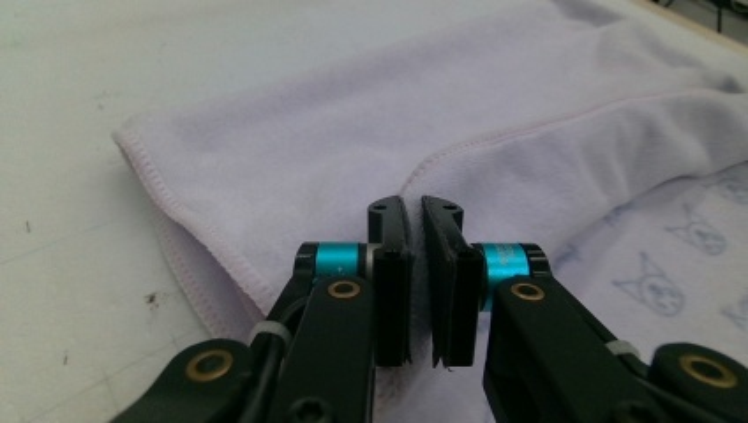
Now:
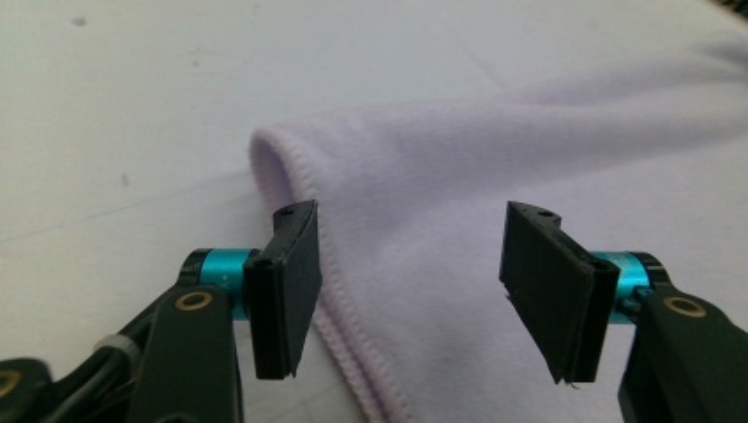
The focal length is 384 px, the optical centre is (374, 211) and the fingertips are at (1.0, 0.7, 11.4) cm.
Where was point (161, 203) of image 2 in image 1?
[66, 244]
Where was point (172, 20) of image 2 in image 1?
[77, 67]
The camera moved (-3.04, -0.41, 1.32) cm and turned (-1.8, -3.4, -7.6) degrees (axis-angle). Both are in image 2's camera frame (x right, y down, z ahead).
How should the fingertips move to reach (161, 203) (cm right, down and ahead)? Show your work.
Same point in image 1: (66, 244)
Lens distortion: small
With the camera's turn undone = (66, 244) rotated by (1.8, 3.4, 7.6) degrees = (101, 193)
Shift in x = 101 − 161 = -60 px
Pixels from centre = 101 − 374 = -273 px
Depth = (focal length × move right − pixels from centre × move ahead) / shift = (384 × (-3.04) − (-273) × 1.32) / (-60) = (-1167.36 − (-360.36)) / (-60) = -807 / (-60) = 13.4 cm
Right of the camera = (x − centre x) × depth / focal length = (161 − 374) × 13.4 / 384 = -7.4 cm
Down from the camera = (y − centre y) × depth / focal length = (203 − 211) × 13.4 / 384 = -0.3 cm
From the fingertips = (right, down, depth) − fingertips = (-7.4, -0.3, 13.4) − (1.0, 0.7, 11.4) = (-8.4, -1.0, 2.0) cm
Would the fingertips close on that exact spot? no
